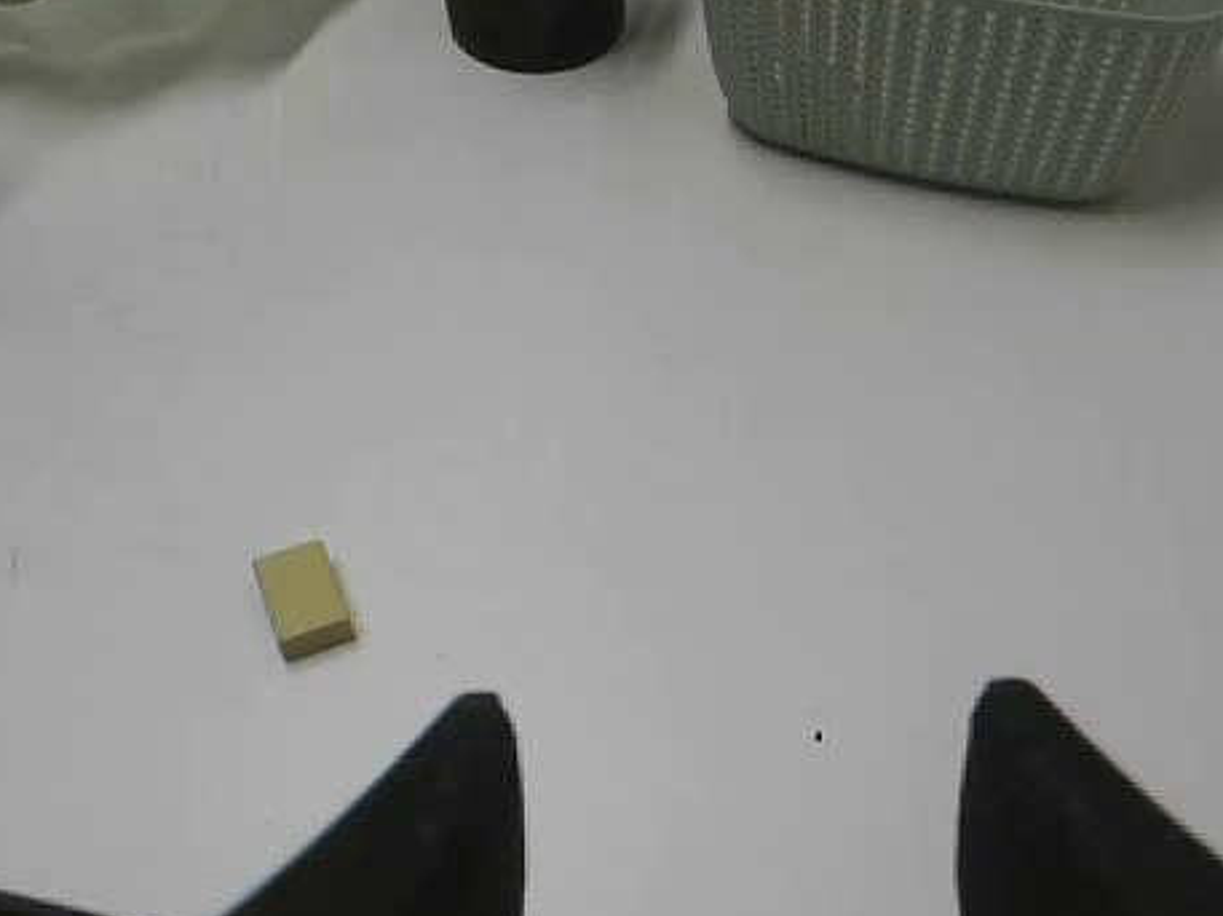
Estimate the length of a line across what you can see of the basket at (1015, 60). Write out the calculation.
True size ≈ 17.7 cm
Edges: (715, 62), (1202, 62)
Size in the image = 1202 - 715 = 487 px
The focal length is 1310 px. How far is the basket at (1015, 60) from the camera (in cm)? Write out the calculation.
Distance = focal length × true size / size in the image = 1310 × 17.7 / 487 = 47.6 cm
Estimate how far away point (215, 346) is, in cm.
44.9
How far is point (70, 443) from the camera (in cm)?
42.1
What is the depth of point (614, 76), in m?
0.551
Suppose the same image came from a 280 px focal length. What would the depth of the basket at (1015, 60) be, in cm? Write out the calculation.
Distance = focal length × true size / size in the image = 280 × 17.7 / 487 = 10.2 cm
